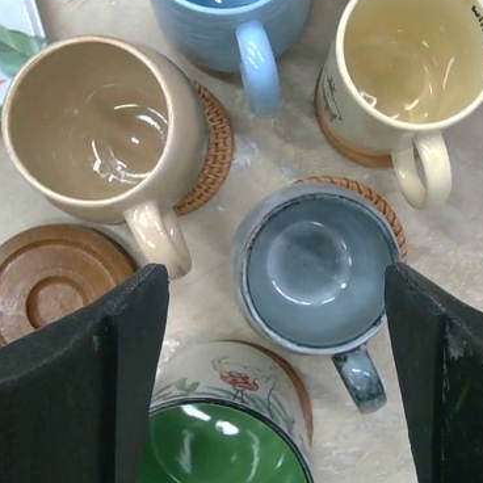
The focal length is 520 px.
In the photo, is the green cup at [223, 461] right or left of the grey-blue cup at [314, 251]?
left
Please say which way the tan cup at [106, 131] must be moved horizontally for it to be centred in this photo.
right
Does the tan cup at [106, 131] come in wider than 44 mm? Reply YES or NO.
YES
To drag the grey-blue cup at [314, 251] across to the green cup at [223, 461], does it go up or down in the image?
down
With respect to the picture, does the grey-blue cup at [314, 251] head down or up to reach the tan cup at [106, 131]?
up
